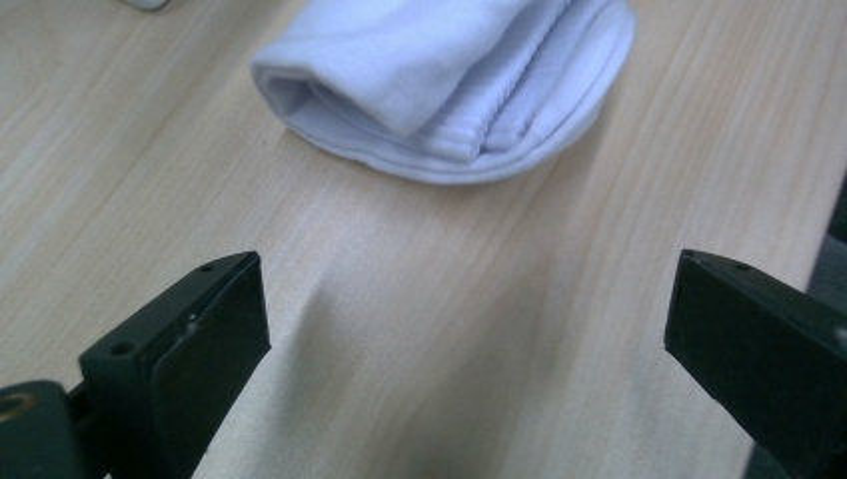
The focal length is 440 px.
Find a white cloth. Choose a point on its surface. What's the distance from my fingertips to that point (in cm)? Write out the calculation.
Where the fingertips would meet: at (460, 268), depth ≈ 11.4 cm
White cloth: at (442, 90), depth ≈ 9.5 cm
Ahead = object depth - fingertip depth = 9.5 - 11.4 = -1.9 cm
Right of the fingertips ≈ -0.5 cm
Down from the fingertips ≈ -4.0 cm
Distance = √(ahead² + right² + down²) = √((-1.9)² + (-0.5)² + (-4.0)²) = 4.5 cm
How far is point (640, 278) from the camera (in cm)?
12.5
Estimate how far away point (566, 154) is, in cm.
13.3
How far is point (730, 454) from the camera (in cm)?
11.5
